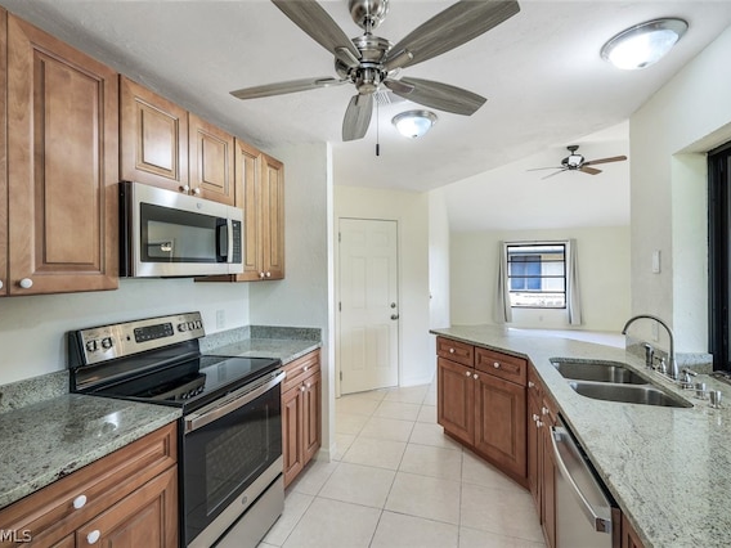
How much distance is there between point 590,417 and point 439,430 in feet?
6.61

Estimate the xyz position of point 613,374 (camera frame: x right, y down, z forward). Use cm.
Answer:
(138, 56, 203)

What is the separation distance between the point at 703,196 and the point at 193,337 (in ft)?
9.37

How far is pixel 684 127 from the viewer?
5.83 ft

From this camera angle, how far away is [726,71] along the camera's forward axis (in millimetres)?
1489

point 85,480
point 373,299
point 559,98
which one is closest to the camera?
point 85,480

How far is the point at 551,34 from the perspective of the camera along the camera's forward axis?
1.45 meters

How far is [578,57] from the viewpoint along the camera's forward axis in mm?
1613

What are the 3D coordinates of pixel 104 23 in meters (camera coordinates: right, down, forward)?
(-1.02, -0.97, 1.34)

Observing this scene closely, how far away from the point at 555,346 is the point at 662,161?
4.01 feet

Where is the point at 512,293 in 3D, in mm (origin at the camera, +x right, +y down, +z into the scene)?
(3236, 442, 7967)

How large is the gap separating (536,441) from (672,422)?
0.85 metres

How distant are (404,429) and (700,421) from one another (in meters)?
2.23

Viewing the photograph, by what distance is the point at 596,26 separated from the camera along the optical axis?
1.41 metres

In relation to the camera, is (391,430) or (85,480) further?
(391,430)

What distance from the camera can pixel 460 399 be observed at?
9.04ft

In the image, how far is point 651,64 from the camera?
168 centimetres

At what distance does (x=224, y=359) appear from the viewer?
6.75 ft

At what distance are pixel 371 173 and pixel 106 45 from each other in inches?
91.3

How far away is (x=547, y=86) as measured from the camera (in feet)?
6.13

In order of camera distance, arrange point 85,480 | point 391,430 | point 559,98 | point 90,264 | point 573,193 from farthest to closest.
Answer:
1. point 573,193
2. point 391,430
3. point 559,98
4. point 90,264
5. point 85,480

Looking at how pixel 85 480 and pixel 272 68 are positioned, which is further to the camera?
pixel 272 68
